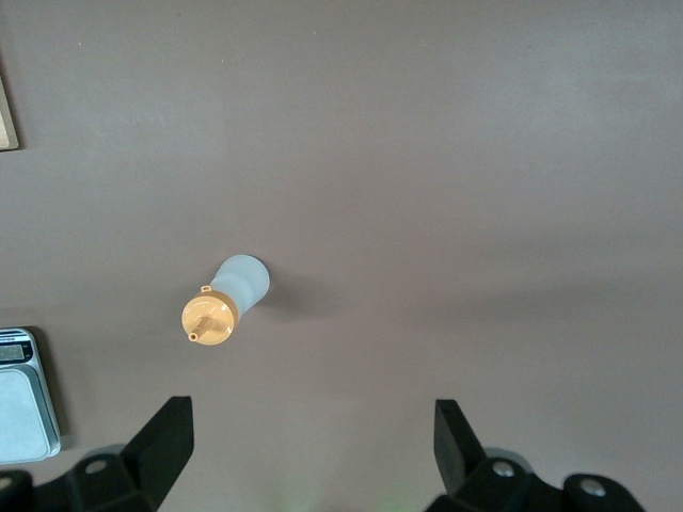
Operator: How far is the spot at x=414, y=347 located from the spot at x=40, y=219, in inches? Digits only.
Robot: 21.4
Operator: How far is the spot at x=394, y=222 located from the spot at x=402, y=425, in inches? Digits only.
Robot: 12.0
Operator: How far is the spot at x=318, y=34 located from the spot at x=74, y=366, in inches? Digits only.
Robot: 22.6
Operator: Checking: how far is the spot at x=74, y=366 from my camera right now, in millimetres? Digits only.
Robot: 602
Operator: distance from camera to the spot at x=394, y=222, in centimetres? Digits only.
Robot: 54.7
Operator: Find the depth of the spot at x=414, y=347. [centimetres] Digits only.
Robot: 58.6
